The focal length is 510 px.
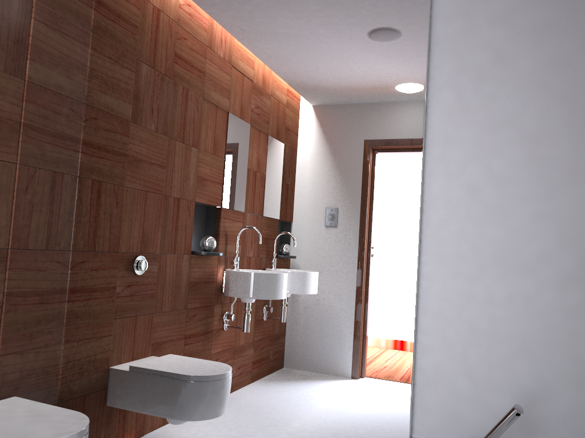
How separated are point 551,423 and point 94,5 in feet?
7.68

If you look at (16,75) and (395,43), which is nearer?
(395,43)

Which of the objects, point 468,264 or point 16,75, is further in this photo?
point 16,75

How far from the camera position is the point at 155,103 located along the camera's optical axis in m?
2.05

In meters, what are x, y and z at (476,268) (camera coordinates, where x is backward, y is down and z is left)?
(-1.56, 0.15, -0.57)

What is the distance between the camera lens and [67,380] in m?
2.09

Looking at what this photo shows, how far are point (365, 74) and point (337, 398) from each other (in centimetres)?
109

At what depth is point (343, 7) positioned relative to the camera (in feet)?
5.84

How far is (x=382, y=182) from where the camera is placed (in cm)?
167

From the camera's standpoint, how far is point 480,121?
160 centimetres

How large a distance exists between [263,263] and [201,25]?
975mm

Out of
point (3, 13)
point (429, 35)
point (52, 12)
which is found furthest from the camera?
point (52, 12)

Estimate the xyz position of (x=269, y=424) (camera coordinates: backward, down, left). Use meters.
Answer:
(-1.75, 0.71, 0.08)

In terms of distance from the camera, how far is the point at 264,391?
177 centimetres

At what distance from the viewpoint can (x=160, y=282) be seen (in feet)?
6.44

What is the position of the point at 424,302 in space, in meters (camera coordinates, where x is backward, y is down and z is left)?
(-1.61, 0.27, -0.42)

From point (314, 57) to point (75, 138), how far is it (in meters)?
1.08

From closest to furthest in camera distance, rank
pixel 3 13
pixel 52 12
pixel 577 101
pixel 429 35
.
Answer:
pixel 577 101 < pixel 429 35 < pixel 3 13 < pixel 52 12

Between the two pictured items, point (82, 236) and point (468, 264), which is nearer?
point (468, 264)

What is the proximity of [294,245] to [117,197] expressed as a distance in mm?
808

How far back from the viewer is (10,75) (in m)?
1.86

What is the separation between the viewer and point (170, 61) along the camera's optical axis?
2.04 m

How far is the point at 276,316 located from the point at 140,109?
1.02 m
